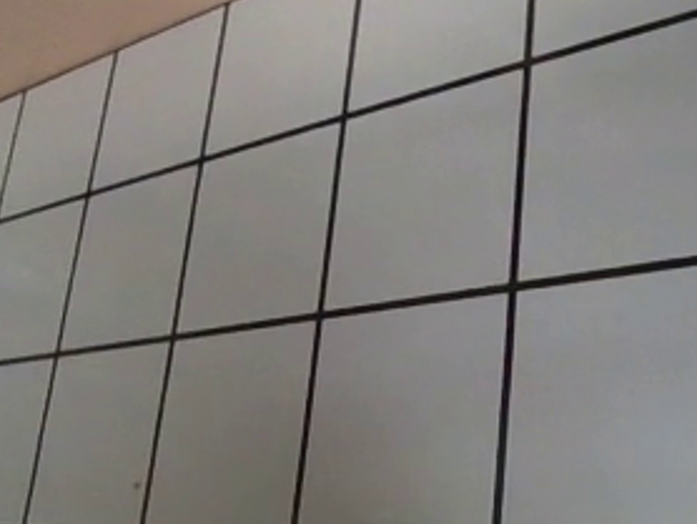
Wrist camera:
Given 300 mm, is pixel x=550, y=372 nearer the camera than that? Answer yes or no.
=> No
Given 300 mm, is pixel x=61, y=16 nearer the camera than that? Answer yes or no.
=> No
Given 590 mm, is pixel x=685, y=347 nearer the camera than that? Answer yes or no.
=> Yes
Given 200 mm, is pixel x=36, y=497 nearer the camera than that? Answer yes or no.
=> No
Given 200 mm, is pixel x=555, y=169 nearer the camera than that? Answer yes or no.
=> No
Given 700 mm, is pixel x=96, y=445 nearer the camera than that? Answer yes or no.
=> Yes
